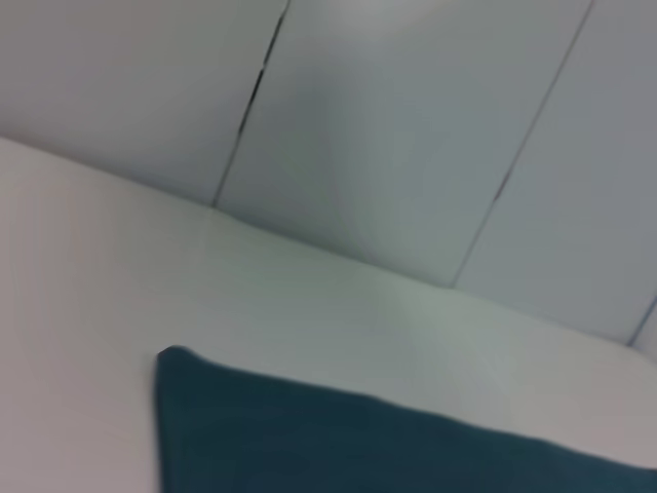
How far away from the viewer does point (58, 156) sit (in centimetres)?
78.4

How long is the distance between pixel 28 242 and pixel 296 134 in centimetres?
40.7

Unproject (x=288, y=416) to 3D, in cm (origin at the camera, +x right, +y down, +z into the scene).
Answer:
(-2.3, 11.6, 44.0)

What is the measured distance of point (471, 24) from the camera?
845 mm

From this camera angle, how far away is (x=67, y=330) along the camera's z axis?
1.433ft

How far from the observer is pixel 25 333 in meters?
0.412

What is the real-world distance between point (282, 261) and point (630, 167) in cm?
58.4

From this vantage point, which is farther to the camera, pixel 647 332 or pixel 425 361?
pixel 647 332

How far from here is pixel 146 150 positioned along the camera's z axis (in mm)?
820

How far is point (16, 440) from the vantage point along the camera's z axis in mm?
320

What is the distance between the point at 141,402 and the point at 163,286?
191 millimetres

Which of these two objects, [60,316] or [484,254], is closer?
[60,316]

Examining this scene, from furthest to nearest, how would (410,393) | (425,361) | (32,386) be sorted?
1. (425,361)
2. (410,393)
3. (32,386)

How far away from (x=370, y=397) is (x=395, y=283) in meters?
0.384

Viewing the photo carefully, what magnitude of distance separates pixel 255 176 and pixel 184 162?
0.315 ft

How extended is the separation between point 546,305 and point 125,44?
2.460ft

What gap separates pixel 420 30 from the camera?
0.835 meters

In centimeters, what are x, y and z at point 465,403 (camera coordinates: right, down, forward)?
(13.5, 14.4, 59.2)

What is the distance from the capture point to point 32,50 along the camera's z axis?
74.5cm

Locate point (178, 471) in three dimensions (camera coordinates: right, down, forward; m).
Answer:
(-0.078, 0.120, 0.342)

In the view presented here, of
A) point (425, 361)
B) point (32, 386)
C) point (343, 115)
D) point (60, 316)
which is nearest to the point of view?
point (32, 386)

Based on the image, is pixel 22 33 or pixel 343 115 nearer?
pixel 22 33

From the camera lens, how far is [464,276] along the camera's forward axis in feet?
3.225
